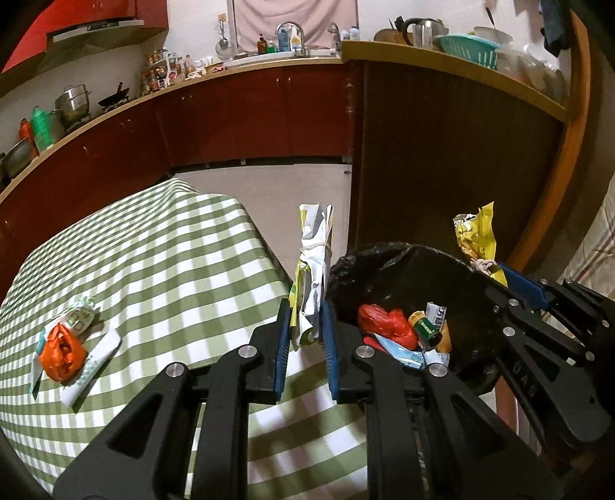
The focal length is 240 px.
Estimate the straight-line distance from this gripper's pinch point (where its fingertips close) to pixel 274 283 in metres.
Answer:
0.054

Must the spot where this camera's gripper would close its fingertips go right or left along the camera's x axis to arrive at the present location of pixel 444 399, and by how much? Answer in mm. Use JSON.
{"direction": "right", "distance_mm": 41}

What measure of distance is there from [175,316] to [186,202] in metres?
0.166

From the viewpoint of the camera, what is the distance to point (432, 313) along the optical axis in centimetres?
27.8

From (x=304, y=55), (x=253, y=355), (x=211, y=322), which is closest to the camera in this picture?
(x=253, y=355)

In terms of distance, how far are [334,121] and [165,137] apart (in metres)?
1.325

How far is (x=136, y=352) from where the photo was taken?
13.1 cm

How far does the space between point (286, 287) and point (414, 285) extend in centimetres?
21.3

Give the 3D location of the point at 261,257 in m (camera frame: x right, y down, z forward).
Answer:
(-0.039, 0.007, 0.196)

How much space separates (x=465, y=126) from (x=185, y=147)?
6.105 feet

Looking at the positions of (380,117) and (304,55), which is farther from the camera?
(304,55)

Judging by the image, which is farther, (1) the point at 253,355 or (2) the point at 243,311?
(2) the point at 243,311

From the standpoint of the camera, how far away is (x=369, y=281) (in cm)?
31.1

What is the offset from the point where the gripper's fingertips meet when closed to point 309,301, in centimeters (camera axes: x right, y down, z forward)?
(0.1, -1.0, -1.7)

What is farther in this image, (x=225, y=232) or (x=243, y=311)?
(x=225, y=232)

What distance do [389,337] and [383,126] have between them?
15.10 inches

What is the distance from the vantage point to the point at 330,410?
0.111 metres

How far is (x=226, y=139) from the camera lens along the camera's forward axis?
1526 mm

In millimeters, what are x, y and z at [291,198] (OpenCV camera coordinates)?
(-94, -295, 1348)

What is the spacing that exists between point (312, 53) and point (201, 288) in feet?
6.640

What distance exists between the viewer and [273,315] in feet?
0.515

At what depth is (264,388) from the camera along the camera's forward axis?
0.212 ft

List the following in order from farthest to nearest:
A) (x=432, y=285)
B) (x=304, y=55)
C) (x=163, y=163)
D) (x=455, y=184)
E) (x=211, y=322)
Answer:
(x=163, y=163), (x=304, y=55), (x=455, y=184), (x=432, y=285), (x=211, y=322)

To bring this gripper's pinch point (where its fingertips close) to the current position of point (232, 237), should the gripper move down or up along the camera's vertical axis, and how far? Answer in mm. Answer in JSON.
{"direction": "up", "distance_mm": 47}

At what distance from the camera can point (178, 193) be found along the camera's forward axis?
0.284 metres

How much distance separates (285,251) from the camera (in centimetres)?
106.2

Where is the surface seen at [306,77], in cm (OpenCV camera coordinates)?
(-1.3, -105.8, 117.7)
